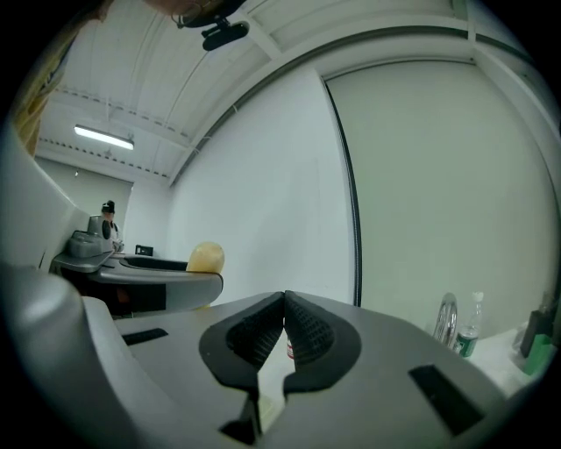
If you measured from the camera, how much farther would pixel (366, 253) be than the soap at (206, 257)?

About 40.1 cm.

quick q: pixel (220, 237) farther from cam than pixel (268, 206)? True or false?

true

Are the camera and pixel (252, 124) separated by more than 200 cm? True or false?

false

i need the depth for pixel (314, 284)

The camera is 45.2 cm from pixel (314, 284).

If you measured from the camera, would pixel (193, 131) or pixel (359, 256) be closer?

Should be pixel (359, 256).

So how far is pixel (366, 253) from the soap at (206, 257)?

Around 60.4 cm, point to point.

how far between pixel (268, 206) and pixel (359, 256)

Roughly 49.1 cm.

